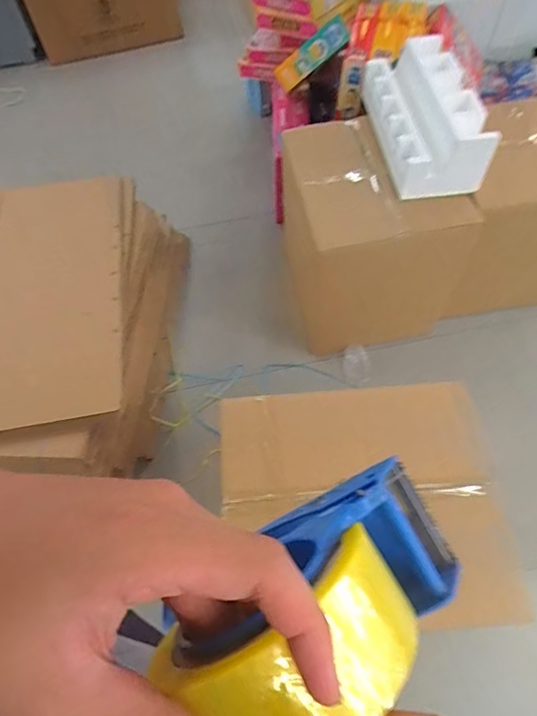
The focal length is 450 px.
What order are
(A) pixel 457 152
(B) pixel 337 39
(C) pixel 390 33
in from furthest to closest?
(C) pixel 390 33 → (B) pixel 337 39 → (A) pixel 457 152

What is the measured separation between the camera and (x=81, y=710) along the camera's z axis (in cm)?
14.6

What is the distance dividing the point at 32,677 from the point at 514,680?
1501 millimetres

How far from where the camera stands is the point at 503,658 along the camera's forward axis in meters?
1.234

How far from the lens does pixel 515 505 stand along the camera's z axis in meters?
1.373

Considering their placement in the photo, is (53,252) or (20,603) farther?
(53,252)

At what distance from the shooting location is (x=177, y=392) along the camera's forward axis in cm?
156.0

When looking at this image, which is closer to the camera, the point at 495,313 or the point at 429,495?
the point at 429,495

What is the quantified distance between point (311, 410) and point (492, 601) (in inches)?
18.11

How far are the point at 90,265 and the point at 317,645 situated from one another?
1423 millimetres

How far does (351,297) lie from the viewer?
1.576 meters

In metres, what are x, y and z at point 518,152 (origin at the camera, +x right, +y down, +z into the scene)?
(0.800, -0.659, 1.437)

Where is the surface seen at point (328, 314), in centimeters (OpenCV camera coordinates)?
(22.7, -16.3, 169.0)

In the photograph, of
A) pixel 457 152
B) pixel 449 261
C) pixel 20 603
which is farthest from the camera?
pixel 449 261

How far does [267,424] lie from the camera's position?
96.4cm

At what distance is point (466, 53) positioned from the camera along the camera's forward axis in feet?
6.113

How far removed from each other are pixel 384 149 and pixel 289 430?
93.0 centimetres

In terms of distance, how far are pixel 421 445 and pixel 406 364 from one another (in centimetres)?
71.0

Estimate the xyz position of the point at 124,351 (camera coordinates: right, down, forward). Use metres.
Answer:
(-0.451, -0.022, 1.408)

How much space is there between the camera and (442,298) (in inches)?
60.70

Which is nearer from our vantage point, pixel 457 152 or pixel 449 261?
pixel 457 152

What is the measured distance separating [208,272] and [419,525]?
5.557ft

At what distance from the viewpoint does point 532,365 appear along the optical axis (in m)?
1.497
